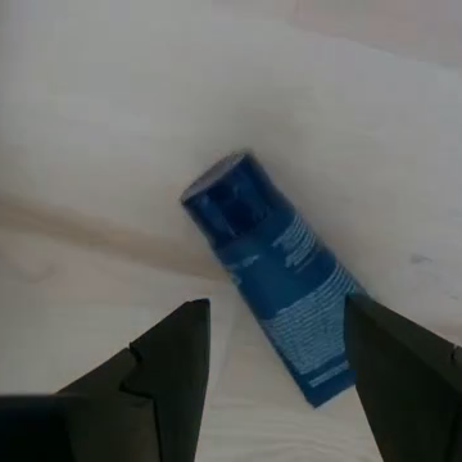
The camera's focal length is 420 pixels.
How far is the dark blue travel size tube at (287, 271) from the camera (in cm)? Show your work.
Physical span: about 3.3 cm
Edges: (244, 299), (326, 247)
Span in pixels = sqrt((326 - 244)^2 + (299 - 247)^2) = 97 px
Depth = focal length * physical span / span in pixels = 420 * 3.3 / 97 = 14.3 cm
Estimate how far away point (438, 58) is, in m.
0.139
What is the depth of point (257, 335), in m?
0.164
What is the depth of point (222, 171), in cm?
13.0
